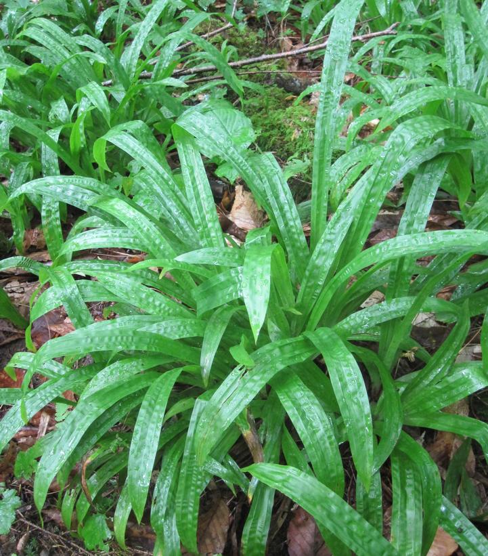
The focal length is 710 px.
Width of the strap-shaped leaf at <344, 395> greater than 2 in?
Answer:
No
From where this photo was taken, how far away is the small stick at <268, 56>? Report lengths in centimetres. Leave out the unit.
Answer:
96.4
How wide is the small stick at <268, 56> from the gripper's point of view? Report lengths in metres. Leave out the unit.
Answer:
0.008
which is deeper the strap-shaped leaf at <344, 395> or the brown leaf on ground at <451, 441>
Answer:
brown leaf on ground
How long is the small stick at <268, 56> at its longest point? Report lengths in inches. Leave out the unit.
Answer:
16.0
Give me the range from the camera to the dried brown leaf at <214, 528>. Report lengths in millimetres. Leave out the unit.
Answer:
675
